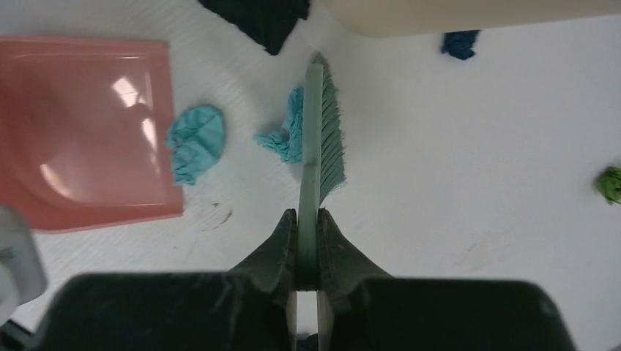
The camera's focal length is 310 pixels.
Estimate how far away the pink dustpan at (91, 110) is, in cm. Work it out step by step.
Real size: about 15.9 cm
Edges: (91, 39), (91, 227)
Size in the image = 227 - 39 = 188 px
Depth = focal length * real size / size in the image = 310 * 15.9 / 188 = 26.2 cm
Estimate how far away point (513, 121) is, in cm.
29.8
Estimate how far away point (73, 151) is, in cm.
26.1
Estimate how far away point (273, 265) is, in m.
0.082
